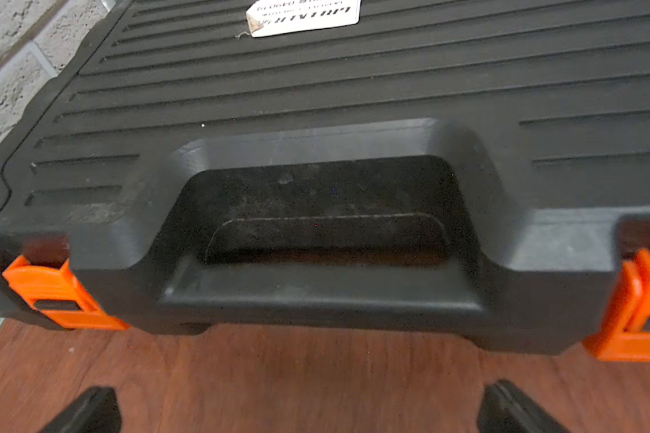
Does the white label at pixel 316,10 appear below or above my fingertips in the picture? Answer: above
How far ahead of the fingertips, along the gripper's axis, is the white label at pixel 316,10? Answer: 16.1 centimeters
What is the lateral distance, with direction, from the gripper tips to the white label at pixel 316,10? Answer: 0.7 centimeters right
